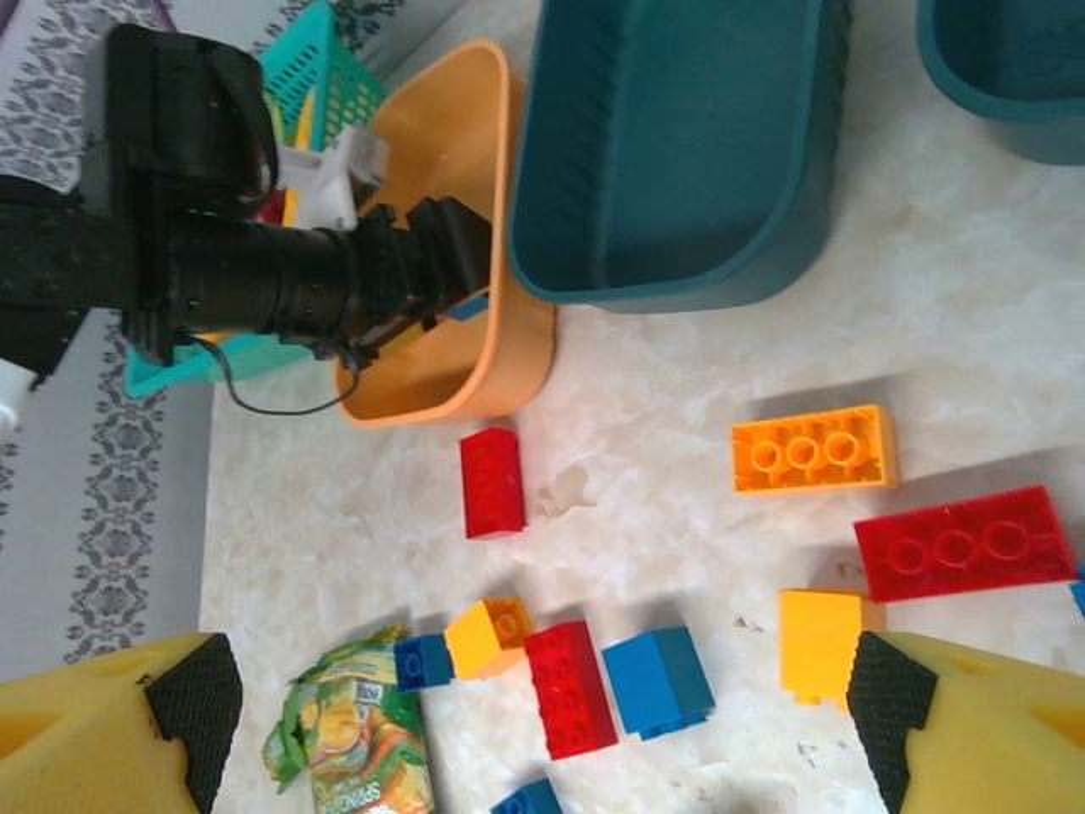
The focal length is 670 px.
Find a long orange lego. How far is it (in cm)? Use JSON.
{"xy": [841, 448], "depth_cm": 27.3}
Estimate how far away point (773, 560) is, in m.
0.301
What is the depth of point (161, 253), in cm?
27.8
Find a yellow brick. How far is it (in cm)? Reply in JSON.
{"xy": [484, 640], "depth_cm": 37.1}
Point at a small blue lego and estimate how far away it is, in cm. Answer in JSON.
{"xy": [656, 674], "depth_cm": 29.6}
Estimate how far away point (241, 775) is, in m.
0.586
